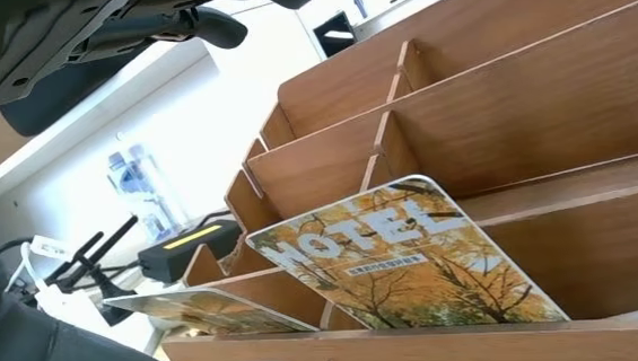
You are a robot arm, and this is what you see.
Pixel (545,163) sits 7 inches from the camera.
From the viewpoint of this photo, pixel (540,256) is 5 inches away.
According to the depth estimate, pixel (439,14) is 9 inches from the camera.
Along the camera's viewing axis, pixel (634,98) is 6 inches out.
